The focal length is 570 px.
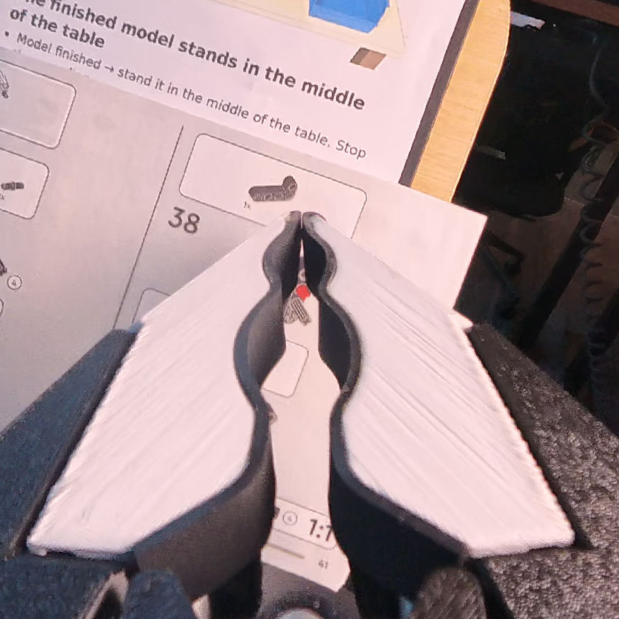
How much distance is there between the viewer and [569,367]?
1.84 meters

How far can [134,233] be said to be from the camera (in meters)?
0.18

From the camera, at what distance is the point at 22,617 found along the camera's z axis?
0.06 m

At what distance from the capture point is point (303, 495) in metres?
0.18

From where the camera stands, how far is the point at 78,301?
0.586 feet

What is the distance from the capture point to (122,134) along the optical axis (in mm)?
172

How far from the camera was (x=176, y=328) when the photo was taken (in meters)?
0.10

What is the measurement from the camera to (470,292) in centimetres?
218.3
